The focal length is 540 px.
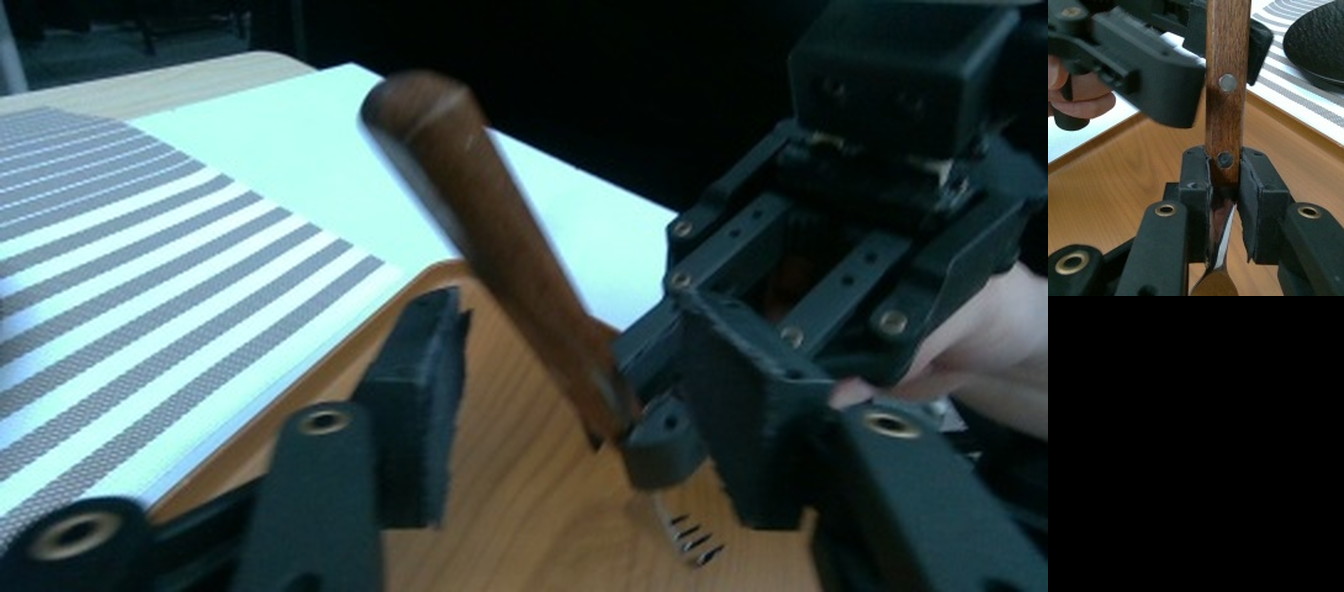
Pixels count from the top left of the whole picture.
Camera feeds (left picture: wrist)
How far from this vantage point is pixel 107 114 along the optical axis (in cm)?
36.8

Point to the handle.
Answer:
(496, 235)

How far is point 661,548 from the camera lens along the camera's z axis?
8.94 inches

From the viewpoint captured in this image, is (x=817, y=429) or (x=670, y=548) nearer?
(x=817, y=429)

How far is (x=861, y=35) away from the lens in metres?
0.140

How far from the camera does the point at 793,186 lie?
0.543 ft

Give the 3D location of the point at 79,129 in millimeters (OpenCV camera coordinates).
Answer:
(-279, -105, 334)

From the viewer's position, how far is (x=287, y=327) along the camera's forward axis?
0.264m

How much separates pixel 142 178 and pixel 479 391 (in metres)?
0.242

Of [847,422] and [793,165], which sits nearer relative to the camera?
[847,422]

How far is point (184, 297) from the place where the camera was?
0.259m

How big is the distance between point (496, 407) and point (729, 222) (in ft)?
0.466

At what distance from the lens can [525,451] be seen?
0.244 meters

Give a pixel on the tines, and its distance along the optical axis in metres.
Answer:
(692, 547), 0.233 metres

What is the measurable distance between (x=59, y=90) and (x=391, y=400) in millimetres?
482

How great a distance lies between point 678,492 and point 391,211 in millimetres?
248

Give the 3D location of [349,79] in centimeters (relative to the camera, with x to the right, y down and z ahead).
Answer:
(-16.3, -20.2, 49.9)

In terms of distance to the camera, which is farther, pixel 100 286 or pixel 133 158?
pixel 133 158

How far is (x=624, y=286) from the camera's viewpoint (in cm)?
36.8
